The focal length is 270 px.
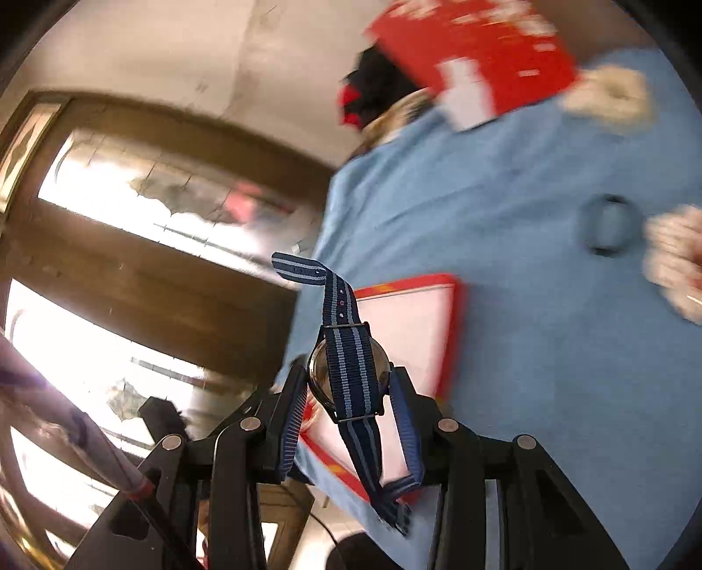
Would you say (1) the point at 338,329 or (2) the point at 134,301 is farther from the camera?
(2) the point at 134,301

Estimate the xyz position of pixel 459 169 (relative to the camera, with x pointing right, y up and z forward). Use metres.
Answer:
(0.163, 0.193, 0.333)

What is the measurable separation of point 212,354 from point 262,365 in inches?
8.20

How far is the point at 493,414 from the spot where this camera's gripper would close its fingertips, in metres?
0.15

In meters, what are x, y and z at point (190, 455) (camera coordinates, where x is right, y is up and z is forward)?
(-0.050, -0.049, 0.065)

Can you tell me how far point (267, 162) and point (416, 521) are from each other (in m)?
1.22

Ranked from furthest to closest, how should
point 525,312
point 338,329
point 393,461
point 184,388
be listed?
point 184,388 > point 393,461 > point 525,312 > point 338,329

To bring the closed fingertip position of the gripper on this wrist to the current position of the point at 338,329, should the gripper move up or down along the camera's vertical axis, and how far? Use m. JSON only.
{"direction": "up", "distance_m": 0.023}

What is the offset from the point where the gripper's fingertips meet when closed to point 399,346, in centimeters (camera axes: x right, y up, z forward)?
(6.2, -1.8, 19.4)

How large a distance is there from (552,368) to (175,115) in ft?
4.65

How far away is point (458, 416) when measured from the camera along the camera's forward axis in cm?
22.3

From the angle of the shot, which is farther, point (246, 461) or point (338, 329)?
point (338, 329)

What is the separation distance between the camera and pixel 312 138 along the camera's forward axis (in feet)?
3.52

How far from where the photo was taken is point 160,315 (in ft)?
2.71

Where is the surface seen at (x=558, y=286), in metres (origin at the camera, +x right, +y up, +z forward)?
(0.178, 0.013, 0.175)

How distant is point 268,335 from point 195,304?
313mm

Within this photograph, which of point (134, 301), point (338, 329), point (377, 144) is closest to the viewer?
point (338, 329)

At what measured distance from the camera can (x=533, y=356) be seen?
181 millimetres

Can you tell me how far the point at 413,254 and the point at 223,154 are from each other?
987 millimetres

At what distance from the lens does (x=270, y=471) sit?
0.06 metres

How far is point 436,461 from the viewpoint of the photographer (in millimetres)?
66

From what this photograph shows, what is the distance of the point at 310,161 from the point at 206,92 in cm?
61.9

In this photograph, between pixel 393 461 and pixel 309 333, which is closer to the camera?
pixel 393 461

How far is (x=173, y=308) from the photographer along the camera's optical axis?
0.85m

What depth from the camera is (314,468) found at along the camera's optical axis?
39.8 centimetres

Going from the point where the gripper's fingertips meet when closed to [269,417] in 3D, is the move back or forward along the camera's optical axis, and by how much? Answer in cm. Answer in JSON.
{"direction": "back", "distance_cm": 4.7}

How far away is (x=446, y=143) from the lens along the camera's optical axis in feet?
1.23
